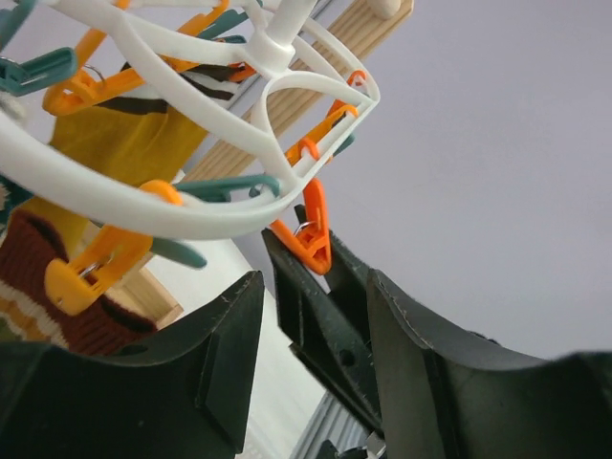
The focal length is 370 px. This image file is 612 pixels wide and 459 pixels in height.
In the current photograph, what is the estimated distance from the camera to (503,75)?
0.68 m

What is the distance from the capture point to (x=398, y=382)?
9.1cm

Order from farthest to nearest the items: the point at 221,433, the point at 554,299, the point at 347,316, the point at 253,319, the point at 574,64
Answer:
the point at 554,299 → the point at 574,64 → the point at 347,316 → the point at 253,319 → the point at 221,433

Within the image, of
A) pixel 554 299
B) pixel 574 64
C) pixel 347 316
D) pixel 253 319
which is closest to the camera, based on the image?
pixel 253 319

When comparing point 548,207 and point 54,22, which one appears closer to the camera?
point 54,22

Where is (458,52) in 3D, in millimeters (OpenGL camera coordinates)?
(280, 337, -701)

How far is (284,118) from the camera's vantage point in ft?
1.41

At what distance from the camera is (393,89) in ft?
2.48

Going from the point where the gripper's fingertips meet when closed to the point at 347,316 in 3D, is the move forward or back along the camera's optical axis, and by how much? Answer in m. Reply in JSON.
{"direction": "forward", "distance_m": 0.061}

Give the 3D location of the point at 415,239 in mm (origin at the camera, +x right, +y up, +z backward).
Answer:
(228, -20, -813)

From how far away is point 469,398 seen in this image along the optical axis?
5.0 centimetres

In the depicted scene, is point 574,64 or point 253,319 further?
point 574,64

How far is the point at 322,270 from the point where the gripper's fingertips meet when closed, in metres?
0.06

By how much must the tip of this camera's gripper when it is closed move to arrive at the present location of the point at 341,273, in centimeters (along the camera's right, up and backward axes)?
(1.6, -0.5, -6.0)

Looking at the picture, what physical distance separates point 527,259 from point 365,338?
2.198 ft

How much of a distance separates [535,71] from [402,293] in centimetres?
73.4

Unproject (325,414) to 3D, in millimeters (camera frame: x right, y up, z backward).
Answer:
(32, -401, -809)

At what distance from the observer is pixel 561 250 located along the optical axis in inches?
28.25

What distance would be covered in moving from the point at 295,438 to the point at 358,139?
2.020 ft

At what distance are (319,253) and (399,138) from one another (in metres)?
0.63

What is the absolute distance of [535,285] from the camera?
2.459ft

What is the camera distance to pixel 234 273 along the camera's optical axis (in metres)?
0.85

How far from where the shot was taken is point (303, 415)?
2.492 ft

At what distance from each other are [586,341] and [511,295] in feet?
0.55

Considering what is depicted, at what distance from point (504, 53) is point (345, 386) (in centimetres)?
70.4

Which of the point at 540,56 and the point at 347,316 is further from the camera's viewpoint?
the point at 540,56

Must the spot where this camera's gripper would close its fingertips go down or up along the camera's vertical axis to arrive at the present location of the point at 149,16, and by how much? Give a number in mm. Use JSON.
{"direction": "up", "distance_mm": 339}
